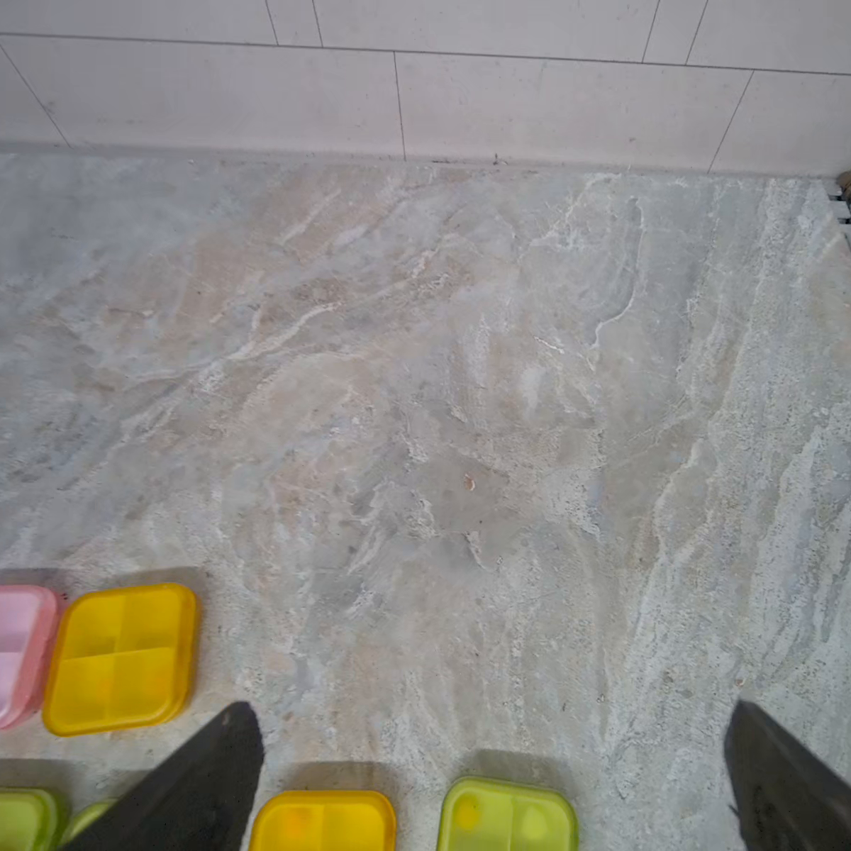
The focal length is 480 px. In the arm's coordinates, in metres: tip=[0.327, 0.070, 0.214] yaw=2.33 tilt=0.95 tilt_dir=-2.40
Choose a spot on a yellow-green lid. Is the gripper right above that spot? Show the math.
Yellow-green lid: pixel (498, 817)
Spot straight below the gripper: (479, 723)
Error right in the picture ≈ 0.010 m
Error up in the picture ≈ -0.040 m
Picture right, in the arm's axes = (cos(yaw), sin(yaw)) = (cos(2.33), sin(2.33)) = (-0.688, 0.725)
Picture up, in the arm's axes = (-sin(yaw), cos(yaw)) = (-0.725, -0.688)
Move = error right × picture right + error up × picture up = 0.010 × (-0.688, 0.725) + (-0.040) × (-0.725, -0.688) = (0.022, 0.035) m
New position = tip + move = (0.327, 0.070) + (0.022, 0.035) = (0.349, 0.105) m
Length of the move = √(0.022² + 0.035²) = 0.041 m
Lined up (within 0.02 m)? 0.041 ≥ 0.02, so no
